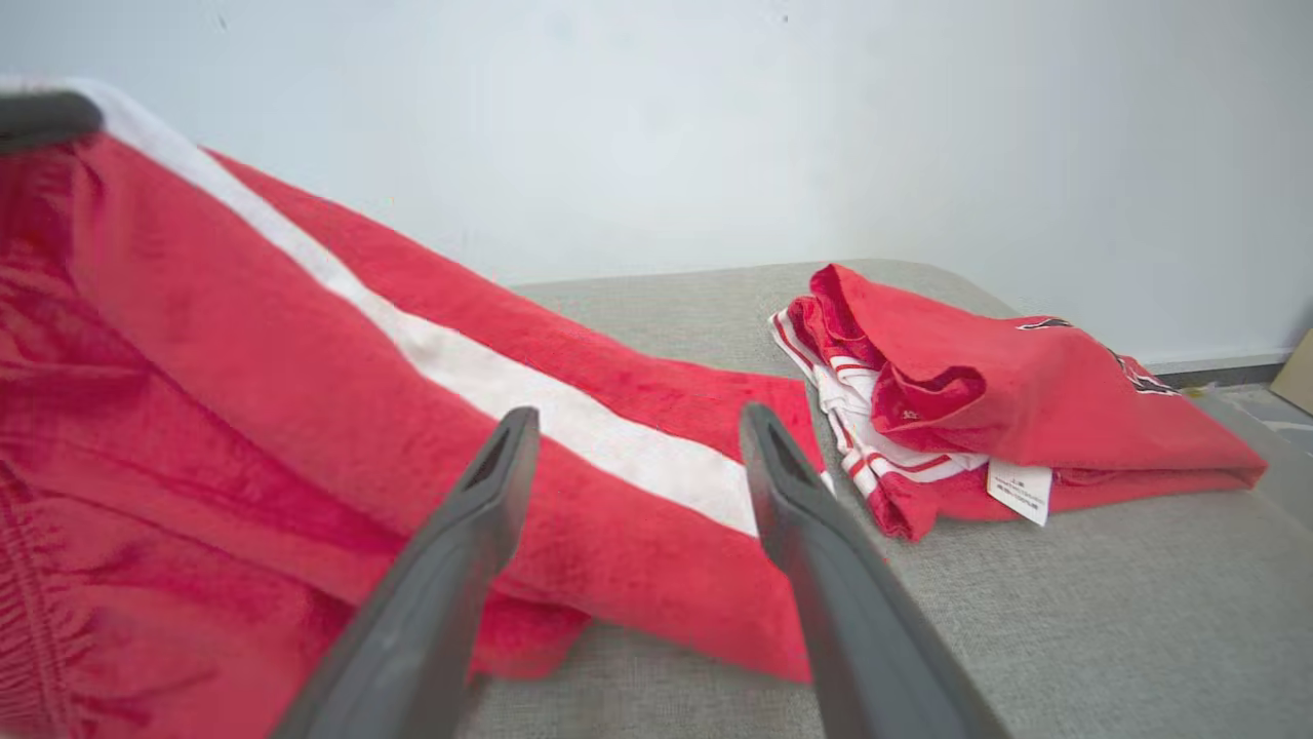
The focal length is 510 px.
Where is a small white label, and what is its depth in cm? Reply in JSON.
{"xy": [1019, 485], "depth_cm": 21.3}
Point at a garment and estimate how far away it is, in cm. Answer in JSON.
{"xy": [955, 388], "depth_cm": 20.0}
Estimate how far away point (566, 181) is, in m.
0.585
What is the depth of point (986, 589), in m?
0.192
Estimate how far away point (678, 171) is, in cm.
59.0
